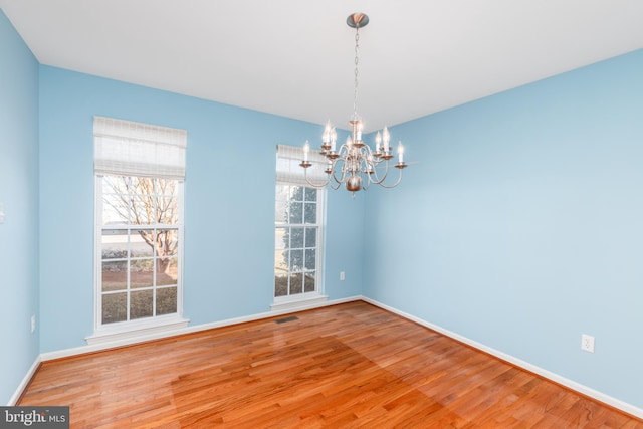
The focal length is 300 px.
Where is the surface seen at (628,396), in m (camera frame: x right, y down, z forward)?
(2.22, 1.31, 2.16)

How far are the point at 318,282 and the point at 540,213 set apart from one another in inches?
108

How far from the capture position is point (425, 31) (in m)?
2.02

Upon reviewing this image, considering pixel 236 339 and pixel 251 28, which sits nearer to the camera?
pixel 251 28

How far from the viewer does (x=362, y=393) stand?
7.53 ft

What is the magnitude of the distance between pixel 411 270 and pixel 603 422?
81.9 inches

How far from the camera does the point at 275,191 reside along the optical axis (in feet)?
12.5

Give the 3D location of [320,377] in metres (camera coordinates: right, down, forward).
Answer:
(0.00, 1.36, 2.51)

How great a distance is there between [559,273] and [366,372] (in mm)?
1837

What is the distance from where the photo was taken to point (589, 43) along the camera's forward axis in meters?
2.11

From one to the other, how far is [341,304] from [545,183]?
291cm

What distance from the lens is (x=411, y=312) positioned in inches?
151

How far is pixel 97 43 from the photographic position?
2248 millimetres

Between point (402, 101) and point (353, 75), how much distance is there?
2.79 ft

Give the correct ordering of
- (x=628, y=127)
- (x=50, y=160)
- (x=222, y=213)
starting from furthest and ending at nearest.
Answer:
1. (x=222, y=213)
2. (x=50, y=160)
3. (x=628, y=127)

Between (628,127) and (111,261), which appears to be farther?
(111,261)

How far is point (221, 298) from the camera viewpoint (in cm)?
347

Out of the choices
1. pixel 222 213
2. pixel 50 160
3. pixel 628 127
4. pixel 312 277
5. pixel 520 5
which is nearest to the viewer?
pixel 520 5

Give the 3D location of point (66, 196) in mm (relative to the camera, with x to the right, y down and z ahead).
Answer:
(-2286, -162, 2684)

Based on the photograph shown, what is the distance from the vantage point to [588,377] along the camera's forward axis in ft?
7.70

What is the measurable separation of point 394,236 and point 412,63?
7.47ft

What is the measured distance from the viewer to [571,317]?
2457 mm

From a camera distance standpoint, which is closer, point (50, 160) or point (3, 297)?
point (3, 297)
